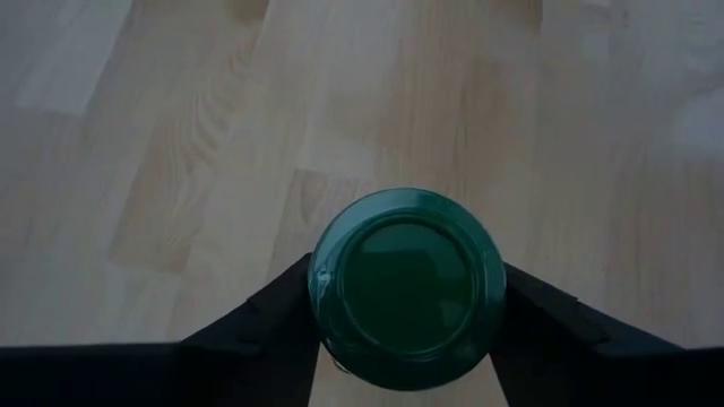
**Question:** fingertips to the green-lidded jar at (408, 271) under 10 millimetres? Reply YES or NO.
**Answer:** NO

